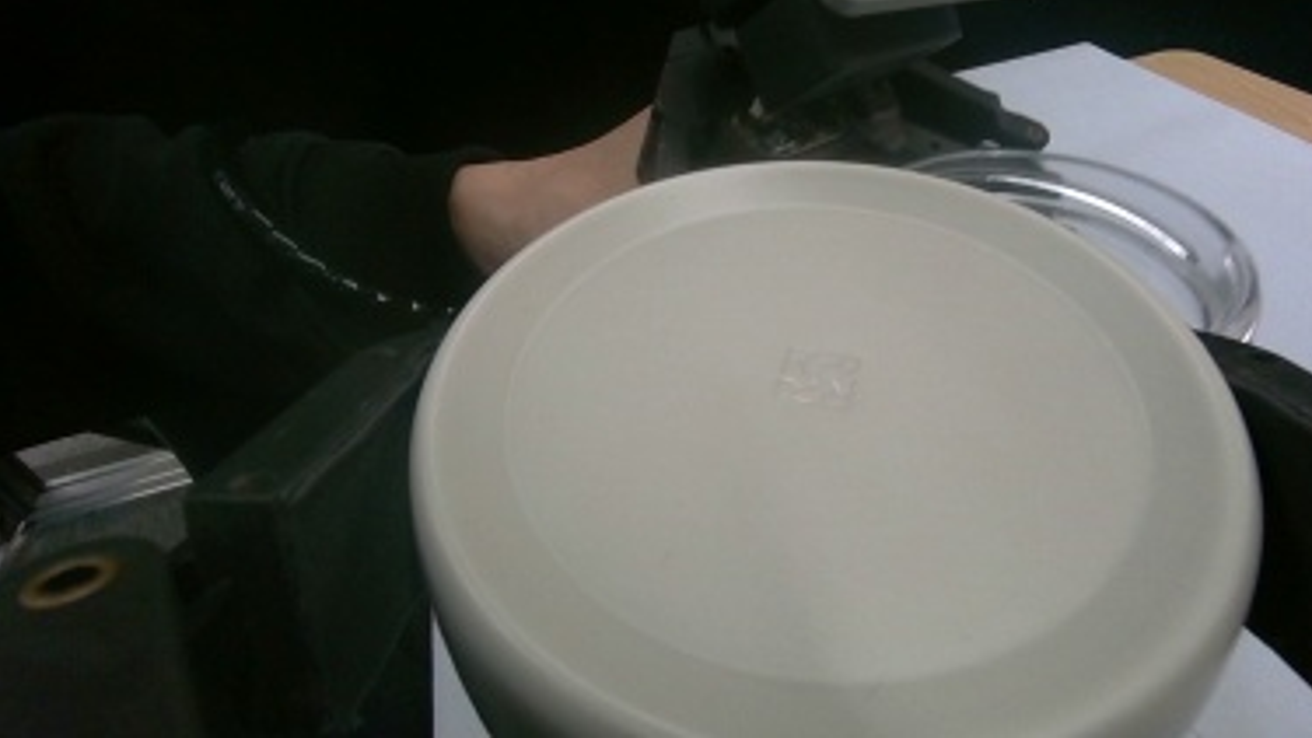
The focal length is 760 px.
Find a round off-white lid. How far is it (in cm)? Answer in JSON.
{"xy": [834, 494], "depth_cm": 6.7}
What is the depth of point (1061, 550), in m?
0.063
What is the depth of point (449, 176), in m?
0.267
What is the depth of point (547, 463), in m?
0.068
